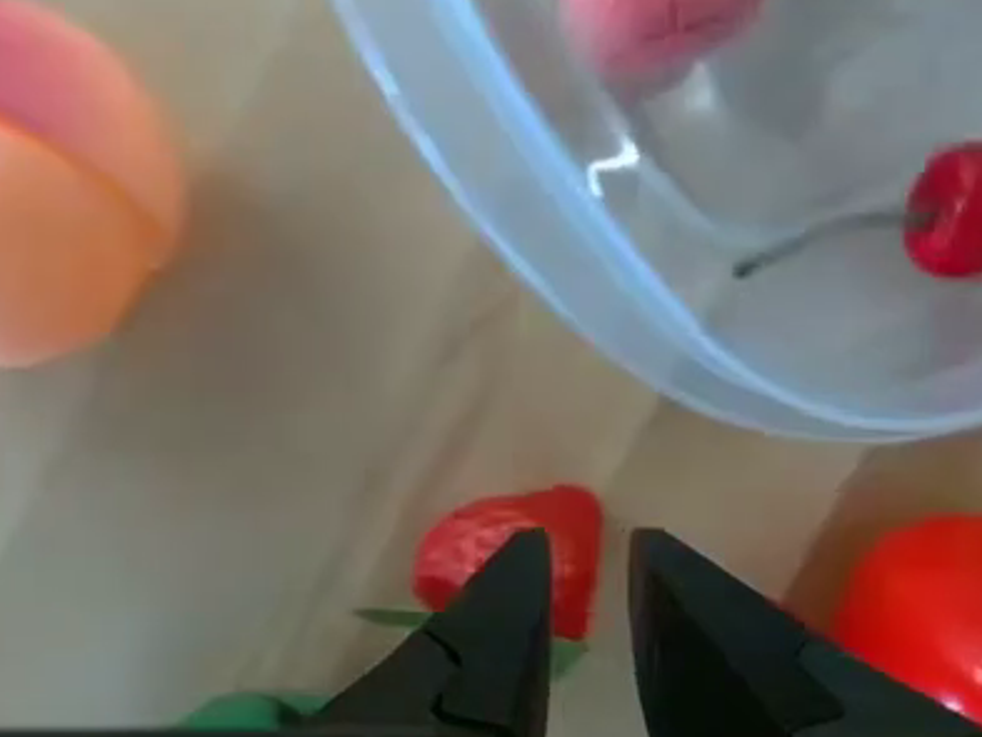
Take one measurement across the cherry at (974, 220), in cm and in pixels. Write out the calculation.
True span: about 2.4 cm
Edge pixels: (974, 143), (974, 276)
Span in pixels = 276 - 143 = 133 px
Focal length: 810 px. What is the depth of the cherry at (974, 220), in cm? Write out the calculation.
Distance = focal length * true span / span in pixels = 810 * 2.4 / 133 = 14.6 cm
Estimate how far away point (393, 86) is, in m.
0.138
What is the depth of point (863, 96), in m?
0.154
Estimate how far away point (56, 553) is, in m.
0.139
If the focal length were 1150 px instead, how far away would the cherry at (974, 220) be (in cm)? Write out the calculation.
Distance = focal length * true span / span in pixels = 1150 * 2.4 / 133 = 20.8 cm
